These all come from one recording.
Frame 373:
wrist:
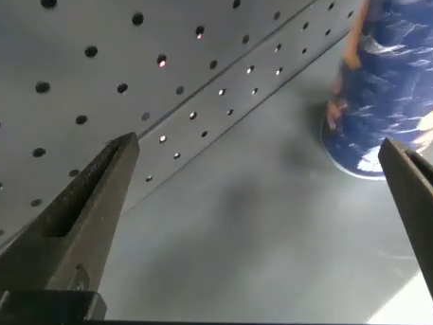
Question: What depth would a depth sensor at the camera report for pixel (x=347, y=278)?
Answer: approximately 17.5 cm

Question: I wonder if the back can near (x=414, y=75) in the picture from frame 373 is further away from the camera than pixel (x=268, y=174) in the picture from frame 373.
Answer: no

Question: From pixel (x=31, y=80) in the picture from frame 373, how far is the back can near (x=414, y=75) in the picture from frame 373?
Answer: approximately 15.7 cm

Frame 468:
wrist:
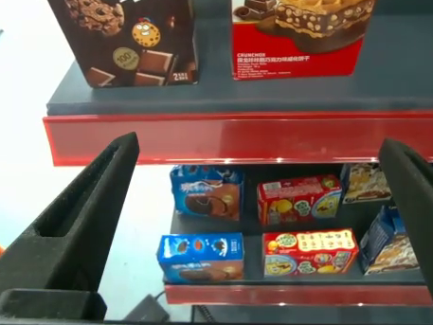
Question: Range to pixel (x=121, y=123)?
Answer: approximately 23.5 cm

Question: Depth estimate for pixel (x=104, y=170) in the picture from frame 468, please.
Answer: approximately 10.6 cm

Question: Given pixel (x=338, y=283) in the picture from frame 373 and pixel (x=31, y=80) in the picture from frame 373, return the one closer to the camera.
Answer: pixel (x=31, y=80) in the picture from frame 373

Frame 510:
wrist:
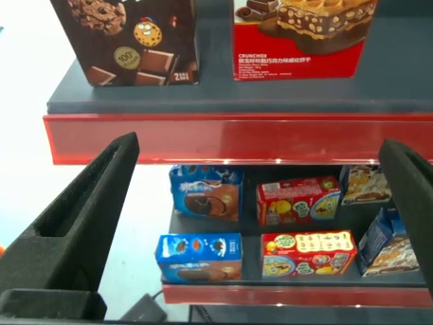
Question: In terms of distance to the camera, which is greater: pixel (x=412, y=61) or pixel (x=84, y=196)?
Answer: pixel (x=412, y=61)

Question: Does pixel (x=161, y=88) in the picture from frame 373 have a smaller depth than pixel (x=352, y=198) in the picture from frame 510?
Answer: yes

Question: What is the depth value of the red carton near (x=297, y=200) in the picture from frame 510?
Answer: approximately 54.7 cm

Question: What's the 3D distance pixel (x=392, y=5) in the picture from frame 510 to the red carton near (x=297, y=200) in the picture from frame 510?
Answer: approximately 33.6 cm

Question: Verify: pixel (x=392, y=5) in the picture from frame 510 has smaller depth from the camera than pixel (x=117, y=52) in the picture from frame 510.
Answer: no

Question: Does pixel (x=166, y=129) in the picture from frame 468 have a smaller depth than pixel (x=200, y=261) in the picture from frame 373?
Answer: no

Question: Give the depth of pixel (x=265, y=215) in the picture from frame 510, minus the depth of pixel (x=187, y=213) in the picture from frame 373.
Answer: 36.0 cm

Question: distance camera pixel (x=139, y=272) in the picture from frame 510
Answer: approximately 119.1 cm

